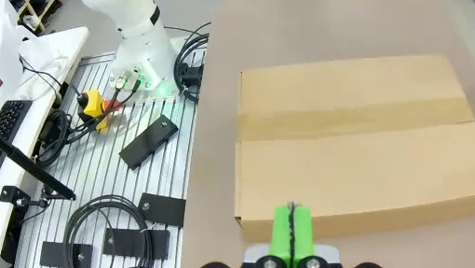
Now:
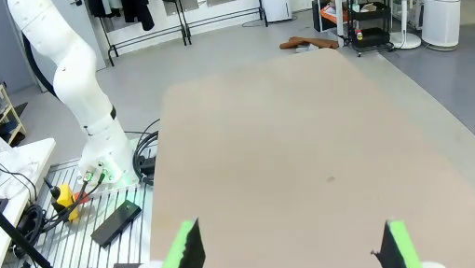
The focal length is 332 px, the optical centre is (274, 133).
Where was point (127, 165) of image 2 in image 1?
[166, 72]
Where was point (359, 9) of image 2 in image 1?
out of view
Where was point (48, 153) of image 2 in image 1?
[80, 46]
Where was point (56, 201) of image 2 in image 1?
[83, 111]
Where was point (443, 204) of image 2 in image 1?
out of view
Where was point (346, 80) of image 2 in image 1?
[435, 26]
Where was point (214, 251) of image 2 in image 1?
hidden
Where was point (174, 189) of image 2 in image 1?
[220, 130]
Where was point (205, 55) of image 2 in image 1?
out of view
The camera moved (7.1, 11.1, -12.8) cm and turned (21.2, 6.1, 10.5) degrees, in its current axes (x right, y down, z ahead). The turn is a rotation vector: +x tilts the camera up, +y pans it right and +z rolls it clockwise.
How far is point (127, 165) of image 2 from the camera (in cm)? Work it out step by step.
Same point in image 1: (166, 72)
Lens distortion: too large to triangulate
Depth by eye ≈ 92.6 cm
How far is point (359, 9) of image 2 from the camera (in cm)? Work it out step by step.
Same point in image 1: out of view, so can't triangulate
Depth by eye ≈ 286.5 cm
